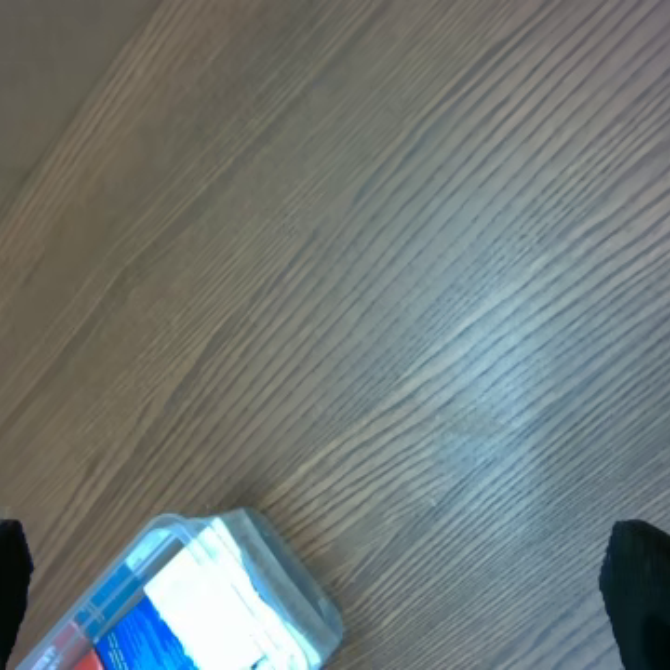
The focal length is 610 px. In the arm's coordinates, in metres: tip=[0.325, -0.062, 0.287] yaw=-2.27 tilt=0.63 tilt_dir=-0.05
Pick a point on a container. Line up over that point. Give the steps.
Container: at (274, 570)
Spot straight below the gripper: (508, 418)
Error right in the picture ≈ -0.145 m
Error up in the picture ≈ -0.102 m
Picture right, in the arm's axes = (cos(yaw), sin(yaw)) = (cos(-2.27), sin(-2.27)) = (-0.644, -0.765)
Picture up, in the arm's axes = (-sin(yaw), cos(yaw)) = (0.765, -0.644)
Move = error right · picture right + error up · picture up = -0.145 · (-0.644, -0.765) + (-0.102) · (0.765, -0.644) = (0.015, 0.177) m
New position = tip + move = (0.325, -0.062) + (0.015, 0.177) = (0.340, 0.115) m
Length of the move = √(0.015² + 0.177²) = 0.178 m
Already lined up (within 0.02 m)? 0.178 ≥ 0.02, so no
